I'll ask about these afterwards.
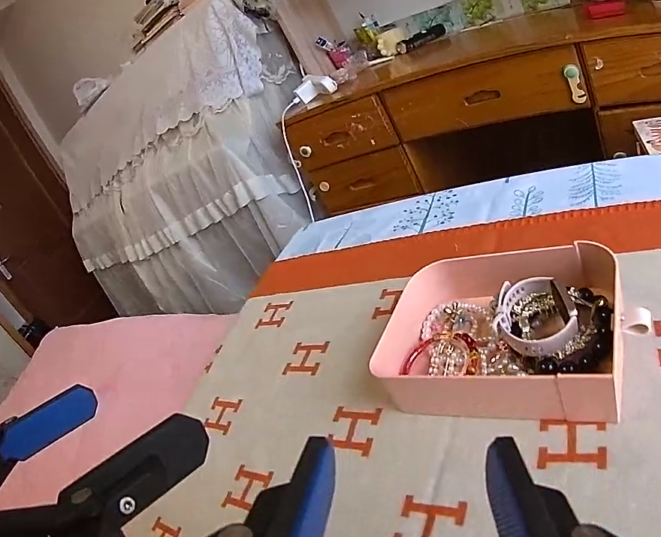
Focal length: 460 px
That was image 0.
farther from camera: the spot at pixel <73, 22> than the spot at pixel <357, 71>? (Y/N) Y.
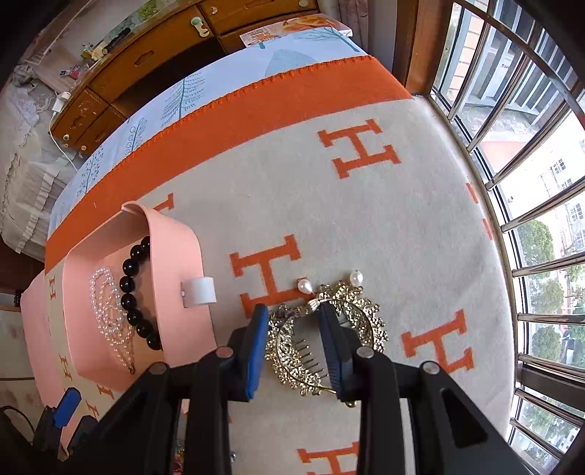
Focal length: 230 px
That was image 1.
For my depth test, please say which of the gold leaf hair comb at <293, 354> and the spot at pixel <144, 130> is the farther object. The spot at pixel <144, 130>.
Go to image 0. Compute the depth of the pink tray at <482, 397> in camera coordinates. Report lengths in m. 0.28 meters.
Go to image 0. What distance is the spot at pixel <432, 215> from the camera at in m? 0.57 meters.
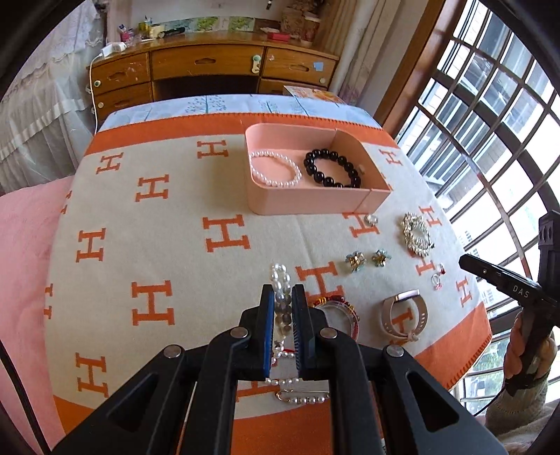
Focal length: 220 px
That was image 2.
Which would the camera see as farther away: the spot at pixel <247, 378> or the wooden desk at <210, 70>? The wooden desk at <210, 70>.
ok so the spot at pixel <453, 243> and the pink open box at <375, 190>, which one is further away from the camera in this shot The spot at pixel <453, 243>.
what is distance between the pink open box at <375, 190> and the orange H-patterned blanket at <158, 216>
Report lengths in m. 0.26 meters.
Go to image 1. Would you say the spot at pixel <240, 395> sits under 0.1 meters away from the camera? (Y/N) Y.
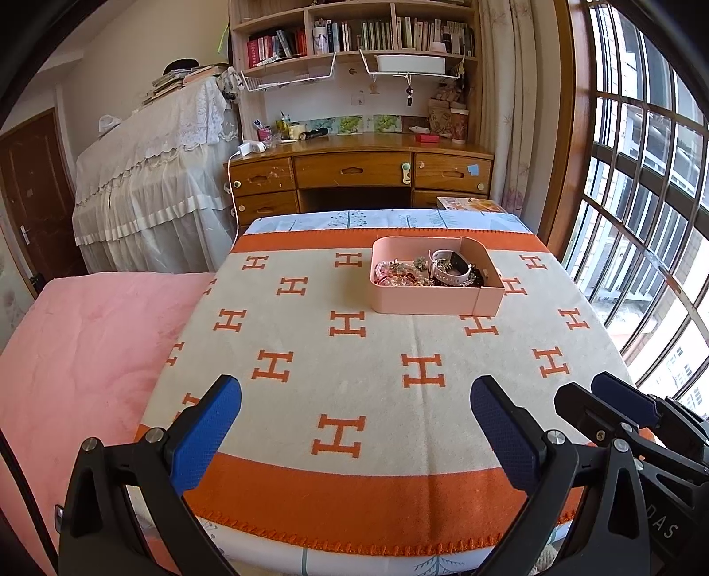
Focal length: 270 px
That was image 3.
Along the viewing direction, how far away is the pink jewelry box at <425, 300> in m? 0.34 meters.
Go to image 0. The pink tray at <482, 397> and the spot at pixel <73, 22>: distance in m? 2.80 meters.
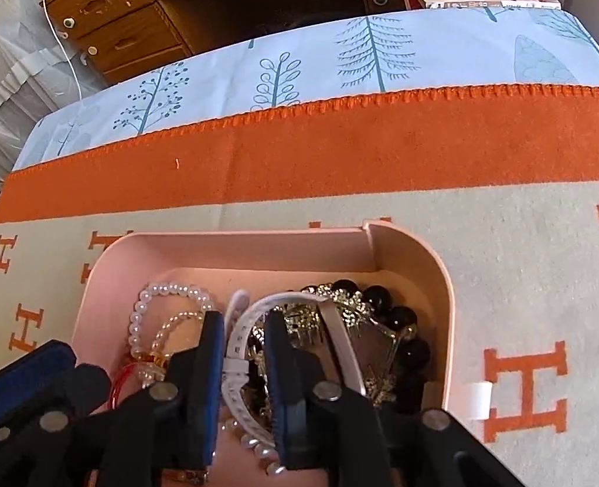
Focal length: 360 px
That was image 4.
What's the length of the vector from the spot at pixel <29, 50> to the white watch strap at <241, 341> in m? 1.18 meters.
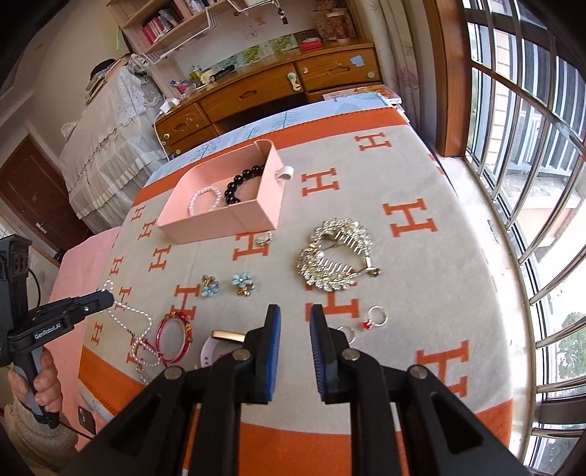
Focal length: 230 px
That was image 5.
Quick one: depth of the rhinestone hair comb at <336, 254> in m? 0.21 meters.
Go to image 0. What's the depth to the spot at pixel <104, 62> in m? 2.10 meters.
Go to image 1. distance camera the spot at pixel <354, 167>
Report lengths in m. 0.14 meters.
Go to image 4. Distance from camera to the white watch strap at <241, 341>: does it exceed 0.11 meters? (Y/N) Y.
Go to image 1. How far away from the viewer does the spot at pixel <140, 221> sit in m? 0.14 meters.
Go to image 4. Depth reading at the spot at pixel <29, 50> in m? 0.75 meters.
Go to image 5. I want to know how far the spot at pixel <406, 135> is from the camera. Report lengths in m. 0.28 meters.
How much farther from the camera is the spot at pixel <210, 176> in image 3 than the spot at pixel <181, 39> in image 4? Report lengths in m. 0.28 meters.
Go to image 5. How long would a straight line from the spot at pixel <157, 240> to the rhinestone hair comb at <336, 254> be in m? 0.31 meters.
